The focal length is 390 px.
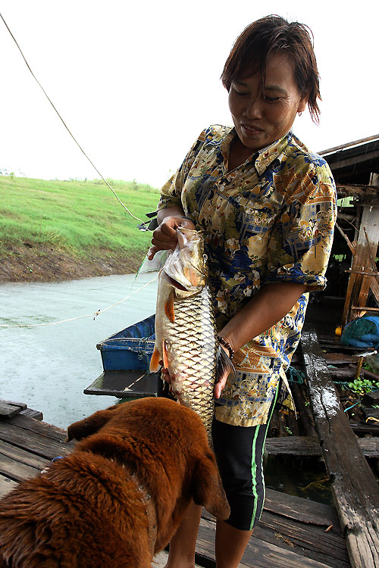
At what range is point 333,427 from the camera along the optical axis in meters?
5.26

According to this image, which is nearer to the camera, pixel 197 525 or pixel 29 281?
pixel 197 525

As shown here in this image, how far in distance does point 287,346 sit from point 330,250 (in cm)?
57

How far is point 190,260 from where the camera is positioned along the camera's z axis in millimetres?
1782

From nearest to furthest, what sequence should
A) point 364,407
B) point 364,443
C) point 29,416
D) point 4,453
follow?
point 4,453, point 29,416, point 364,443, point 364,407

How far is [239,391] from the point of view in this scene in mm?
1896

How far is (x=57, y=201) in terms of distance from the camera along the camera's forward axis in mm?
24391

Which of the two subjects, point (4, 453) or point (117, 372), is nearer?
point (4, 453)

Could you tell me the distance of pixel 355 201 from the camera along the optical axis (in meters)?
10.2

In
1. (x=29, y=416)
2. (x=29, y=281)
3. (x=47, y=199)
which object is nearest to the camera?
(x=29, y=416)

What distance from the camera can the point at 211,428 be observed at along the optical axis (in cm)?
197

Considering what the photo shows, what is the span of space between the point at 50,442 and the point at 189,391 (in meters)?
2.64

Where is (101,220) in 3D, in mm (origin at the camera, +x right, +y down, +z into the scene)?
(-5489, -3968, 24531)

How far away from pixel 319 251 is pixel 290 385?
732 cm

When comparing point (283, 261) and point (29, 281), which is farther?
point (29, 281)

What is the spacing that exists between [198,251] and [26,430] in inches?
125

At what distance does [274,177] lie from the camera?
1.77m

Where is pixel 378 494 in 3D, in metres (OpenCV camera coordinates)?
(1.76, 1.96, 3.64)

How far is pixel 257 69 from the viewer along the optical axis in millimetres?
1707

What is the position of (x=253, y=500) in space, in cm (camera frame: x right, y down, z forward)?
(31, 105, 190)

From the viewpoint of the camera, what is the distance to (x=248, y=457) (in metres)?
1.92

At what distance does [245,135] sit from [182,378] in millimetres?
1163

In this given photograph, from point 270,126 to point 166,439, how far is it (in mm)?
1432
